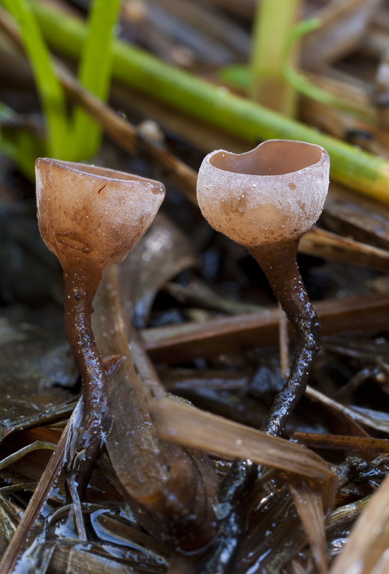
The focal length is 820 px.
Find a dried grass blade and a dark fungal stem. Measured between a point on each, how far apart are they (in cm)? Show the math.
Dried grass blade: at (239, 443), depth ≈ 3.9 cm
Dark fungal stem: at (87, 373), depth ≈ 4.6 cm
Offset in the image plane ≈ 0.8 cm
Depth offset = 4.6 - 3.9 = 0.7 cm
Total distance = √(offset in the image plane² + depth offset²) = √(0.8² + 0.7²) = 1.1 cm
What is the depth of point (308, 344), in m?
0.046
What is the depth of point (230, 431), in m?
0.039
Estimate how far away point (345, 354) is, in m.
0.054
